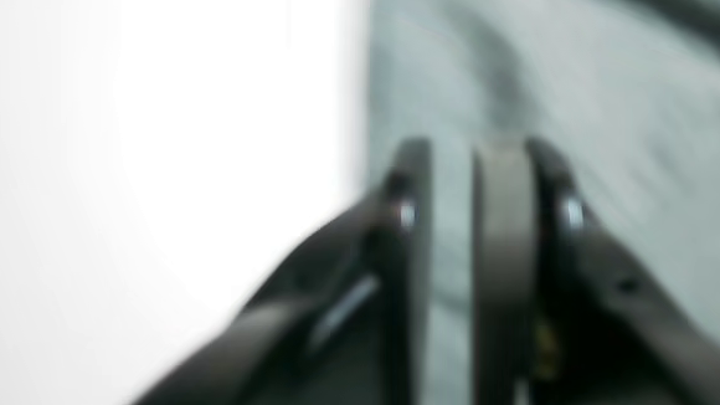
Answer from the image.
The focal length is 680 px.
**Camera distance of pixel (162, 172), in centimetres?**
It's 23.3 centimetres away.

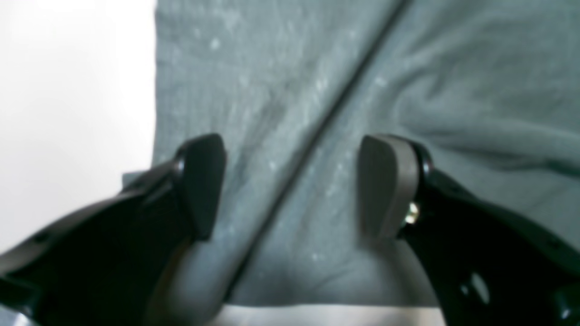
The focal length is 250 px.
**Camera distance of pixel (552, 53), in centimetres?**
It's 14.0 centimetres away.

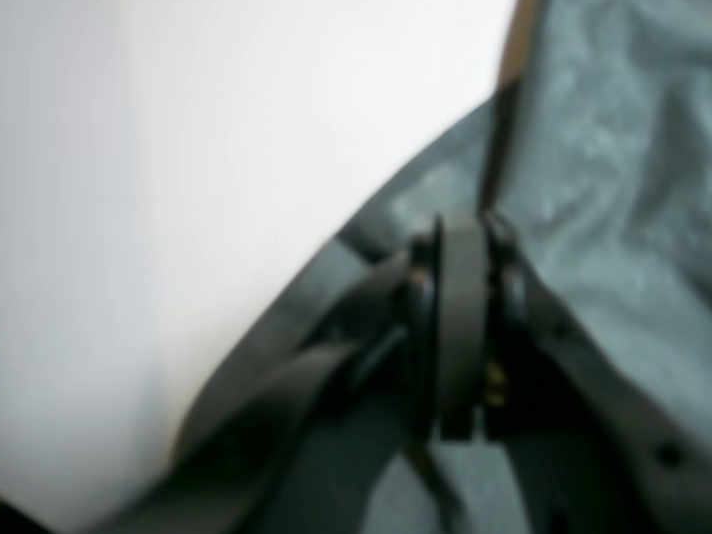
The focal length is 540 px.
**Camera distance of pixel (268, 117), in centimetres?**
It's 20.1 centimetres away.

